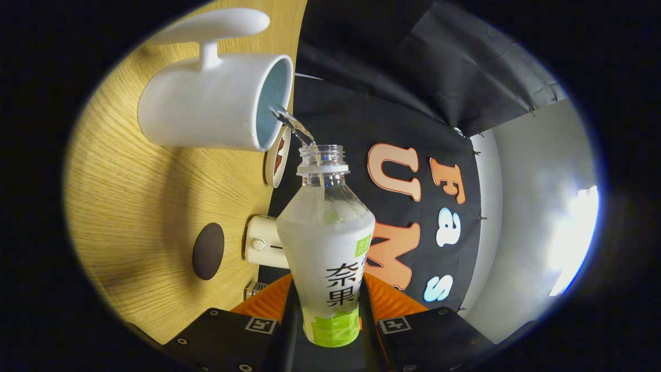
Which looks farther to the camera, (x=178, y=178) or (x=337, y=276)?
(x=178, y=178)

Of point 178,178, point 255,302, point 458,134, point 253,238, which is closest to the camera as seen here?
point 255,302

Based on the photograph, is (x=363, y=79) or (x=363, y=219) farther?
(x=363, y=79)

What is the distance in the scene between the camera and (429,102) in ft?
2.626

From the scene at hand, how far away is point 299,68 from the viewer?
67.8 cm

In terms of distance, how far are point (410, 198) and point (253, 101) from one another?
0.738 metres

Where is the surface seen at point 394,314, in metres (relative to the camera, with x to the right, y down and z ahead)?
(0.034, 0.077, 0.070)

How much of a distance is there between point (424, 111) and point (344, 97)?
0.476 metres

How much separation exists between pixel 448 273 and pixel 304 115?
106.5cm

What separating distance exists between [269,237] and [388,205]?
49.0 centimetres

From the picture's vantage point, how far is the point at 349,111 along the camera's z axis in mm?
759

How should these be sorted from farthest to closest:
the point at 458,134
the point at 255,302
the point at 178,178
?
the point at 458,134 > the point at 178,178 > the point at 255,302

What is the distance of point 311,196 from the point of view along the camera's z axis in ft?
0.297

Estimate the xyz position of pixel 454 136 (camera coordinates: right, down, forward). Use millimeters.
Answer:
(769, -369, 917)

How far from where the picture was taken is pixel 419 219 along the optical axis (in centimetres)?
69.0

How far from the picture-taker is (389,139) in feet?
2.502

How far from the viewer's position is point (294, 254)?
8.8 centimetres

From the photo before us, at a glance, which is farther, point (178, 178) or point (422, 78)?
point (422, 78)

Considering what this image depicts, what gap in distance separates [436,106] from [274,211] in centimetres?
102.2

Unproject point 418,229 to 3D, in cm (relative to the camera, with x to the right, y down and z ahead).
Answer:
(36.2, 20.2, 67.5)

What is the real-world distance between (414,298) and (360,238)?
0.810 meters

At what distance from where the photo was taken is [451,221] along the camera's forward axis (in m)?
0.735

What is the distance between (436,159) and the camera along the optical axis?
0.807 m
